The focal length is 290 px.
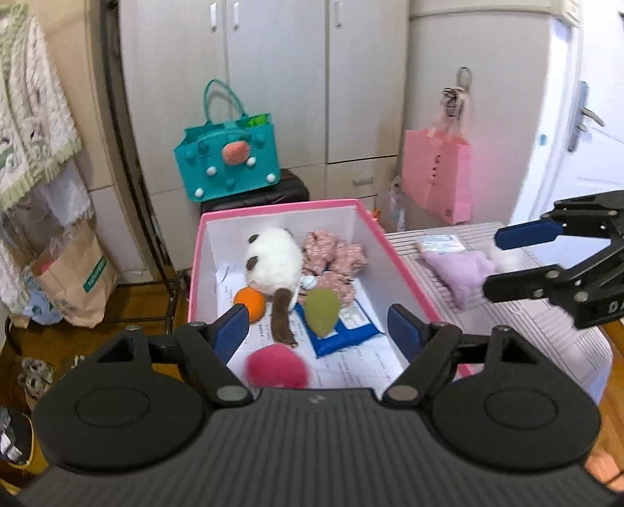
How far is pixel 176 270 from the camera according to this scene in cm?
118.0

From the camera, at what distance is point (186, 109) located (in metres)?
0.833

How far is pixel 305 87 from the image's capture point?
0.932 m

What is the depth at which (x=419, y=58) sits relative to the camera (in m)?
0.941

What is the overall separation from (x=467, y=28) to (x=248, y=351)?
1041mm

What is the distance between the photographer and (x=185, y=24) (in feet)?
2.164

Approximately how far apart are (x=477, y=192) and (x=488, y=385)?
91.0 cm

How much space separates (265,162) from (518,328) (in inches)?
30.53

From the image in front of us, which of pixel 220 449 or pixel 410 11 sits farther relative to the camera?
pixel 410 11

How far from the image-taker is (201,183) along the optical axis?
0.815m

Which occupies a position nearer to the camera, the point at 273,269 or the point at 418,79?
the point at 273,269

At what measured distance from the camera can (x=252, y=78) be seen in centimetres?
85.2

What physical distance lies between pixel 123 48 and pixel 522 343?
3.572ft

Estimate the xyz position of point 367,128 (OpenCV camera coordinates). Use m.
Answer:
(0.215, -0.458, 1.110)

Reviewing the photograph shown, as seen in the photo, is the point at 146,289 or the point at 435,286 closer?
the point at 435,286

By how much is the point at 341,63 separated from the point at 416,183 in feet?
1.726

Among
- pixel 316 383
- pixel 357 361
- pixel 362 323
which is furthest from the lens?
pixel 362 323

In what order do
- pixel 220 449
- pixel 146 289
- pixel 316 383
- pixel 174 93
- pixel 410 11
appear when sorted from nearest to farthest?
pixel 220 449 < pixel 316 383 < pixel 174 93 < pixel 410 11 < pixel 146 289

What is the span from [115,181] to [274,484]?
1.261 metres

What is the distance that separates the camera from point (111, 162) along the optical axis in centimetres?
91.7

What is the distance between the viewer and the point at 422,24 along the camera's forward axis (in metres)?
0.853

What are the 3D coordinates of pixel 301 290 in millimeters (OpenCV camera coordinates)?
(-16, 60, 347)

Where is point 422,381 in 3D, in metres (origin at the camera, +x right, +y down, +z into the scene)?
(0.026, 0.034, 0.062)
